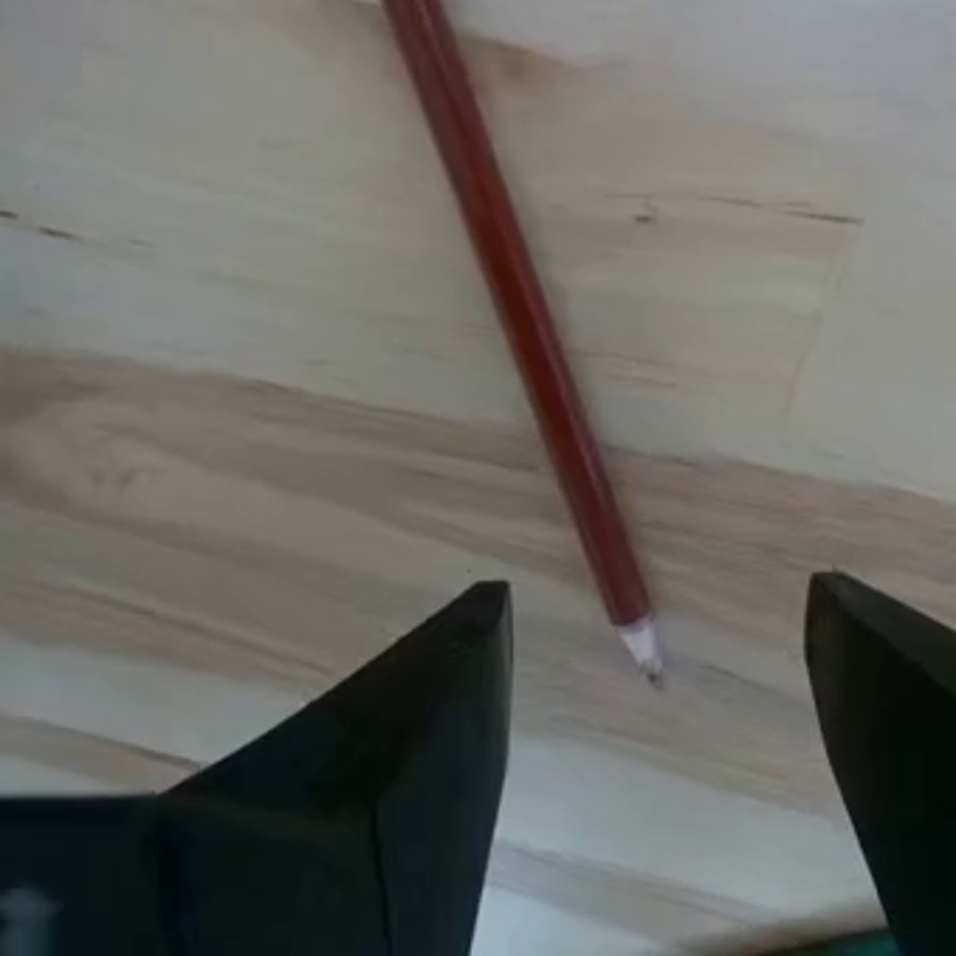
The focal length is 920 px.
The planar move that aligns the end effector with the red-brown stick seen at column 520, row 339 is 1.8 centimeters left and 2.5 centimeters up.
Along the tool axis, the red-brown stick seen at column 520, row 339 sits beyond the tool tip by 3.7 centimeters.
